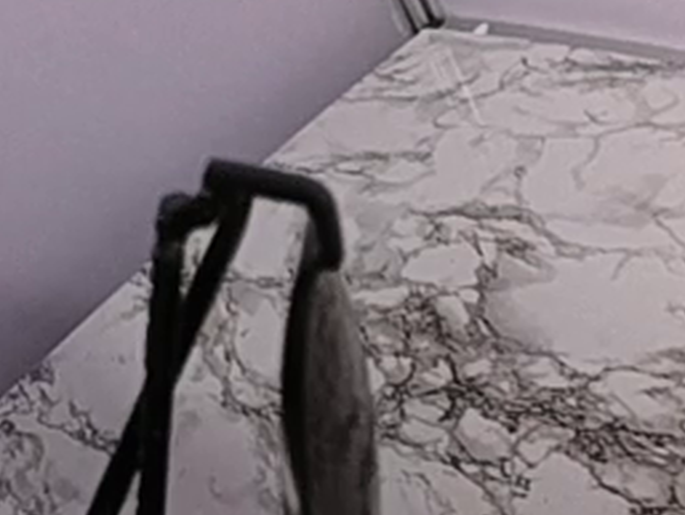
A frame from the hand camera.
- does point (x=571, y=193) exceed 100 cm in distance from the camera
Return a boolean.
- False
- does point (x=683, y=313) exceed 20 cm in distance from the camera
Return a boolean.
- True
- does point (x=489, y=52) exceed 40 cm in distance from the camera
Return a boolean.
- True
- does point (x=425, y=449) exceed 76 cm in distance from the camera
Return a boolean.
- False
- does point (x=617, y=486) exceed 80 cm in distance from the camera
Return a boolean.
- False
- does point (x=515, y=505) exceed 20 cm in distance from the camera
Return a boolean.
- True
